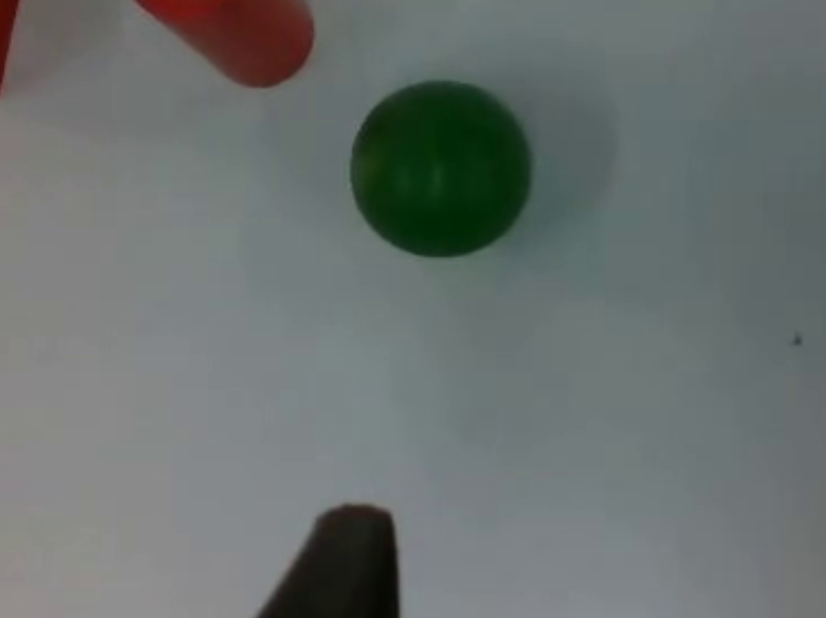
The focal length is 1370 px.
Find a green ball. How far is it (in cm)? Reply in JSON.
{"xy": [443, 152], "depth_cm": 32.0}
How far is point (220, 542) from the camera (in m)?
0.35
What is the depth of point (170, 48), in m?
0.38
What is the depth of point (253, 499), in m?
0.35
